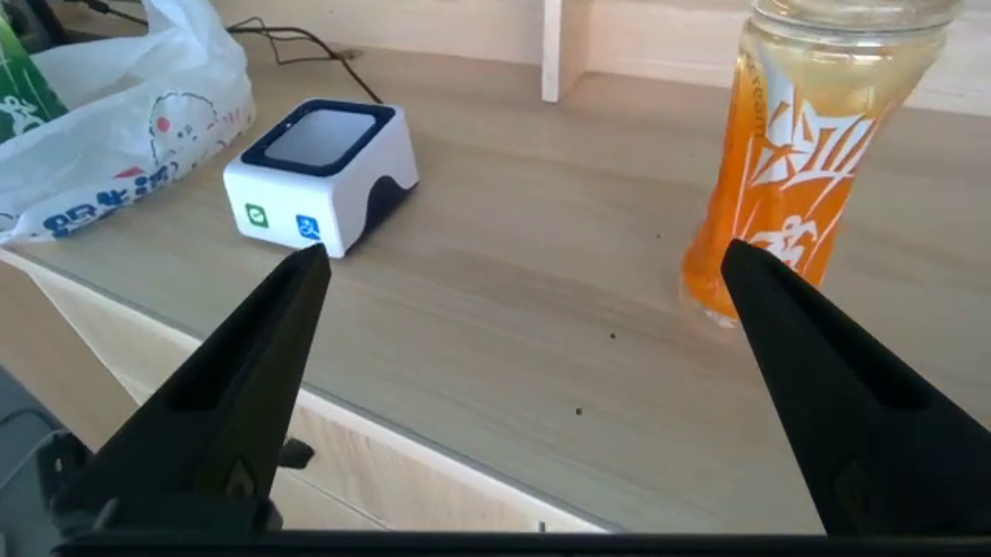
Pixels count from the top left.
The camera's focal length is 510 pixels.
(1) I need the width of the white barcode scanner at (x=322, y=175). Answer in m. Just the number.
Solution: 0.138
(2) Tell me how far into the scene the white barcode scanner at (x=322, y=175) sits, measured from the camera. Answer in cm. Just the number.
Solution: 31.6
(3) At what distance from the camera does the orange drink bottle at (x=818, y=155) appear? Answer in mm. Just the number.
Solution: 202
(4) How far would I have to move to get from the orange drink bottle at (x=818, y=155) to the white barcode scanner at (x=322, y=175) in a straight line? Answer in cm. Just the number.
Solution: 26.2
